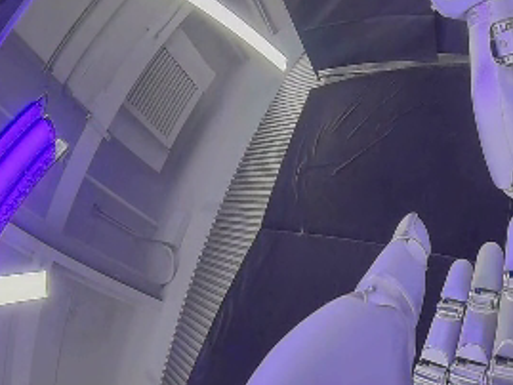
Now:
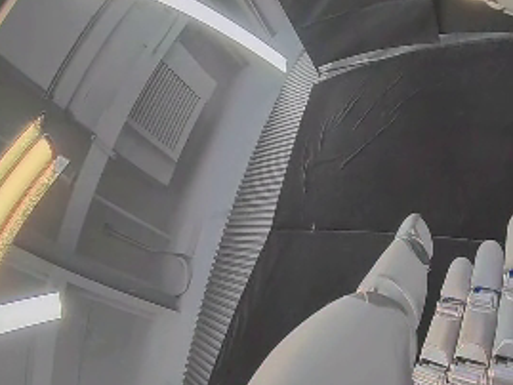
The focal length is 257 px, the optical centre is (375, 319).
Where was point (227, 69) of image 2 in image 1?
[227, 62]
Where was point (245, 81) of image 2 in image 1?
[243, 75]
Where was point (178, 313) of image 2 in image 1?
[161, 302]
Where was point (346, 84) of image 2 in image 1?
[343, 92]
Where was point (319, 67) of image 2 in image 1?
[318, 71]
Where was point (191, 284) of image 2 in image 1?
[176, 275]
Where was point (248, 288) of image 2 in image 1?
[235, 285]
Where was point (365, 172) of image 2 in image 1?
[356, 181]
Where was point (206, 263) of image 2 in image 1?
[193, 256]
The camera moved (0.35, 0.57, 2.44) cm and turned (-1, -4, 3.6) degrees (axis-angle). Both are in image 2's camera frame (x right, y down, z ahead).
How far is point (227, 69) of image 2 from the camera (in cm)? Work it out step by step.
Match in image 1: (227, 62)
Lens distortion: too large to triangulate
Depth ≈ 155.8 cm
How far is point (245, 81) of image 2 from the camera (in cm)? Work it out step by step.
Match in image 1: (243, 75)
Lens distortion: too large to triangulate
Depth ≈ 160.3 cm
